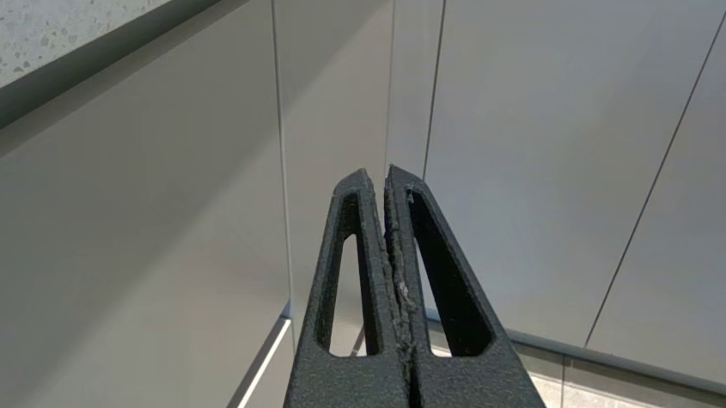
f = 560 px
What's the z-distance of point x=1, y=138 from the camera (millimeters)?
roughly 215 mm

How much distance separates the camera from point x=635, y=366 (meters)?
roughly 1.065 m

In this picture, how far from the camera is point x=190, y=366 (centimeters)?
roughly 39.4 cm

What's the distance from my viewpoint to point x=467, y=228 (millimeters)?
roughly 922 mm

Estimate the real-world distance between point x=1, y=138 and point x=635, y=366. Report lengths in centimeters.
roughly 112.3 cm

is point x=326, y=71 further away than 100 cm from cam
no

